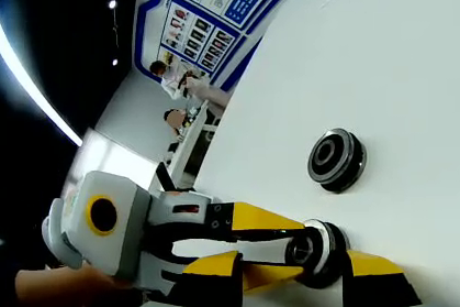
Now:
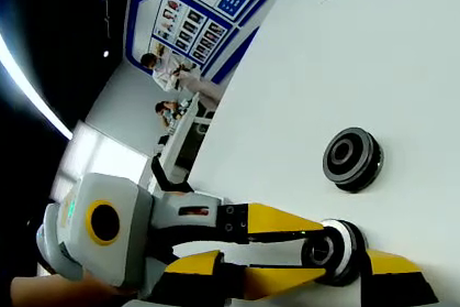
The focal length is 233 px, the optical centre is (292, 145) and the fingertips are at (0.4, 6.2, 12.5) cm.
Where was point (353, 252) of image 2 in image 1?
[331, 252]
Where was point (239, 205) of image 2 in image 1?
[227, 203]
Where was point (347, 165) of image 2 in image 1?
[328, 165]
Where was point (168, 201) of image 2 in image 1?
[164, 200]
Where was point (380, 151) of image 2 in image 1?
[363, 151]
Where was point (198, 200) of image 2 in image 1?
[190, 199]
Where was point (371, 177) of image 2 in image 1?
[353, 177]
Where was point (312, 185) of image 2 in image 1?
[296, 185]
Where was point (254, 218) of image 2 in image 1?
[238, 216]
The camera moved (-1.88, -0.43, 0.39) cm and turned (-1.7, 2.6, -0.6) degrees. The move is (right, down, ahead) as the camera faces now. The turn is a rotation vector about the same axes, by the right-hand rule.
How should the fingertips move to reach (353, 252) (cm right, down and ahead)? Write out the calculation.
Same point in image 1: (331, 252)
Lens distortion: too large to triangulate
Depth by eye ≈ 11.8 cm
Right of the camera ≈ 3.4 cm
Down from the camera ≈ 6.0 cm
From the fingertips = (right, down, depth) - fingertips = (3.4, 6.0, 11.8) - (0.4, 6.2, 12.5) = (3.0, -0.2, -0.7) cm
Between the fingers? maybe
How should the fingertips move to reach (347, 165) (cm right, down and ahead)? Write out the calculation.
Same point in image 1: (328, 165)
Lens distortion: small
Corrected for the turn = (328, 165) rotated by (1.7, -2.6, 0.6) degrees = (317, 158)
Parallax in x = 317 - 347 = -30 px
Pixels from centre = 317 - 292 = 25 px
Depth = (focal length · move right - pixels from centre · move ahead) / parallax = (233 · (-1.88) - 25 · 0.39) / (-30) = (-438.04 - 9.75) / (-30) = -447.79 / (-30) = 14.9 cm
Right of the camera = (x - centre x) · depth / focal length = (347 - 292) · 14.9 / 233 = 3.5 cm
Down from the camera = (y - centre y) · depth / focal length = (165 - 145) · 14.9 / 233 = 1.3 cm
From the fingertips = (right, down, depth) - fingertips = (3.5, 1.3, 14.9) - (0.4, 6.2, 12.5) = (3.1, -4.9, 2.4) cm
Between the fingers? no
